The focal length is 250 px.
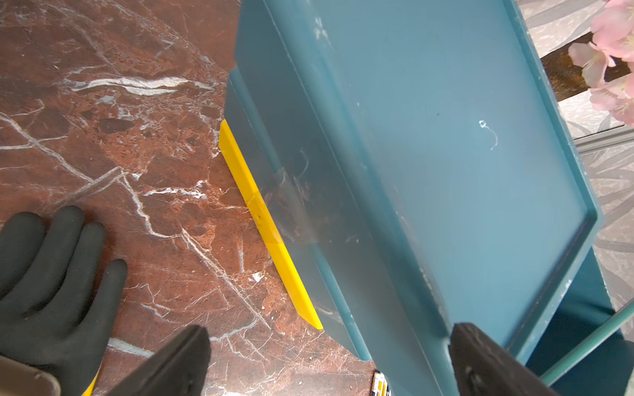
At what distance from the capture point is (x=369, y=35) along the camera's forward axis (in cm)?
11.3

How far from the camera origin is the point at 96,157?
252 mm

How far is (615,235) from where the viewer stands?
574 millimetres

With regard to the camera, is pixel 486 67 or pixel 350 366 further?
pixel 350 366

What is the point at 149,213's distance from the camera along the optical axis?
10.32 inches

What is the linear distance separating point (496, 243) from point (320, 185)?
9.7 cm

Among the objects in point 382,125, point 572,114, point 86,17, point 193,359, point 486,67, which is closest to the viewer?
point 193,359

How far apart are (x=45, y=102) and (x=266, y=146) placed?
0.778 ft

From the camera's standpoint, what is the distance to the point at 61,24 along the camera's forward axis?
257mm

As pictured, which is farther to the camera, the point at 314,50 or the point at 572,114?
the point at 572,114

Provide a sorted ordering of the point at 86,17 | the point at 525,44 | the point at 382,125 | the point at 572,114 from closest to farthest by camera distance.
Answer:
the point at 382,125
the point at 525,44
the point at 86,17
the point at 572,114

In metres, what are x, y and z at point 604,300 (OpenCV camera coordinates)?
(0.241, 0.080, 0.200)

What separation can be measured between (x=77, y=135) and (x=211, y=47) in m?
0.165

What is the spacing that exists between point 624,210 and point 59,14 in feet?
3.452

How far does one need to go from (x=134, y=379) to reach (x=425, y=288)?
0.321 feet

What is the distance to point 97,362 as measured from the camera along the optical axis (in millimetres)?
217

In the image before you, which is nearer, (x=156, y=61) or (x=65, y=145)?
(x=65, y=145)

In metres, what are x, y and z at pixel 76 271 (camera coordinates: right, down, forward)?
(-0.197, 0.057, 0.218)

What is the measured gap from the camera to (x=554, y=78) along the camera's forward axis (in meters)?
0.254

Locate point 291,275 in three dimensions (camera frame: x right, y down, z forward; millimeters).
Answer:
(-22, 65, 230)

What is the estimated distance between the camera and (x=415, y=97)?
0.120 meters

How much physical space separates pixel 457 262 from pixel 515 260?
0.047 m

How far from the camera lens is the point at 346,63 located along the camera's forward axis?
0.347ft
